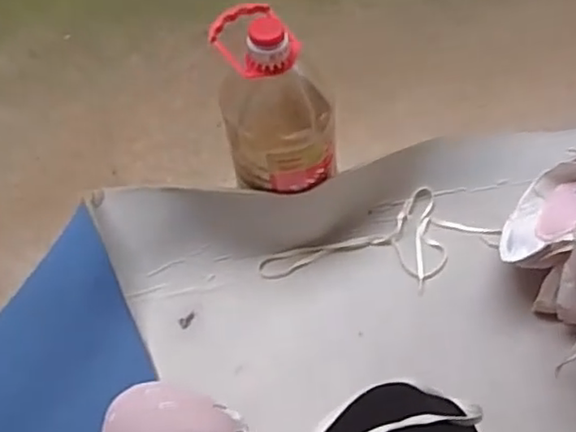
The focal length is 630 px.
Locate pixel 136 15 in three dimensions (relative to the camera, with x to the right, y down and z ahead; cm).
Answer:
(-28.8, -39.2, 132.5)

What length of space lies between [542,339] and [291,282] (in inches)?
14.76

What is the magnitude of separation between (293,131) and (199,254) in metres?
0.269

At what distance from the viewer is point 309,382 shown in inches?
33.90

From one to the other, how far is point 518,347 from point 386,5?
30.71 inches

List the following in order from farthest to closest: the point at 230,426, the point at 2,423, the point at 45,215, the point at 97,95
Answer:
the point at 97,95
the point at 45,215
the point at 2,423
the point at 230,426

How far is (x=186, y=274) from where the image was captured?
3.108ft

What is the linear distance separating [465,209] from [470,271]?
11.7 cm

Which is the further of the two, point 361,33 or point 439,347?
point 361,33

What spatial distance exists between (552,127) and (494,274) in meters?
0.391

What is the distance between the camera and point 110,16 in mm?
1329

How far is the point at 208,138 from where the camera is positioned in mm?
1124

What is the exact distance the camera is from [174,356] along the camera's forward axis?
0.884 metres

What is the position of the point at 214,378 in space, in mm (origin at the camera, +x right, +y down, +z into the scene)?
(-96, 220, 866)

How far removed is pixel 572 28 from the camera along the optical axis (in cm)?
125.6

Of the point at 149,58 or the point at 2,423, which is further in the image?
the point at 149,58

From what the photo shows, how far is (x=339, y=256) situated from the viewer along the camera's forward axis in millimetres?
962

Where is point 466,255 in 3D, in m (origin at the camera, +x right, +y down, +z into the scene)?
(0.274, 0.061, 0.935)

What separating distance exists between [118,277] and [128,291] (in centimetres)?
2.4

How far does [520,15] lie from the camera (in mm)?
1288

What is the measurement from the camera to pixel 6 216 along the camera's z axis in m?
1.045

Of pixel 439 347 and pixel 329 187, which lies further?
pixel 329 187

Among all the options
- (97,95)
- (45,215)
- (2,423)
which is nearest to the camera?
(2,423)
